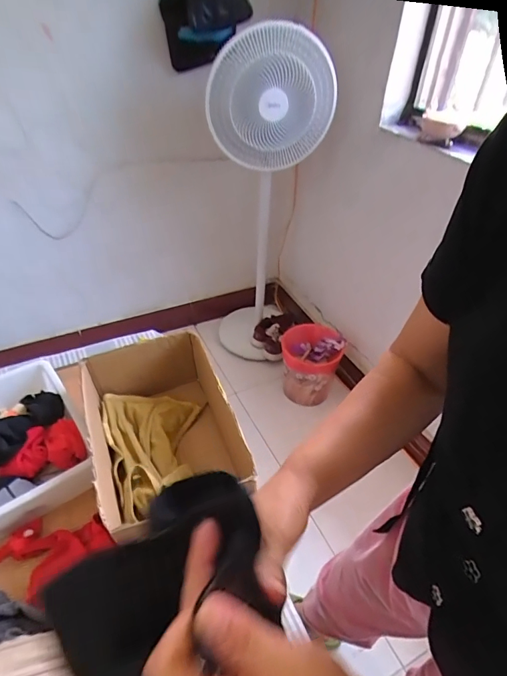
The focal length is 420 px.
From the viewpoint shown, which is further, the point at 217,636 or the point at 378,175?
the point at 378,175

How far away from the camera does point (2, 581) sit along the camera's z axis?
2.450 feet

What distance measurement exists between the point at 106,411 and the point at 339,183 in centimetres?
107.6

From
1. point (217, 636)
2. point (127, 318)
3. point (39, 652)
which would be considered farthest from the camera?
point (127, 318)

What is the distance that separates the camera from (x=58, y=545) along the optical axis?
30.48 inches

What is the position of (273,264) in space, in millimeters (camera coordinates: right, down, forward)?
(92, -334, 1893)

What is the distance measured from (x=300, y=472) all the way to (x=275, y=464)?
3.975 feet

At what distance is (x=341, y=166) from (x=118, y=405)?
1.044 m

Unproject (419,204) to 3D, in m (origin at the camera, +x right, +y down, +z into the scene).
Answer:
(0.577, -0.463, 1.454)

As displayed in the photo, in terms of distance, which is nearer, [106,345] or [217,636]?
[217,636]

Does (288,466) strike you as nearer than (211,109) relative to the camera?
Yes

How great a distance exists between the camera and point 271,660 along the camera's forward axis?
21.0 centimetres

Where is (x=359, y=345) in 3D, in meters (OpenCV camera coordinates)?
(0.443, 0.032, 1.749)

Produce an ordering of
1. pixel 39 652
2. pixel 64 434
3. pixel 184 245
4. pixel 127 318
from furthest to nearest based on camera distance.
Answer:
pixel 127 318 → pixel 184 245 → pixel 64 434 → pixel 39 652

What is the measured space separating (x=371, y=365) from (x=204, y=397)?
0.957m

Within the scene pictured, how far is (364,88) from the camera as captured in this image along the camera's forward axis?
1.246 meters

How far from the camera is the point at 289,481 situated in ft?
1.146

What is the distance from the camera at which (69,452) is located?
0.842m

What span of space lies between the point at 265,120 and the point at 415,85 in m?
0.443

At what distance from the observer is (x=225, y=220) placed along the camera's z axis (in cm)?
163.1

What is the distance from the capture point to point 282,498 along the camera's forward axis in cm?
33.3

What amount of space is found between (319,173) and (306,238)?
0.897 ft

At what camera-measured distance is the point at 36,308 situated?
1.663 meters
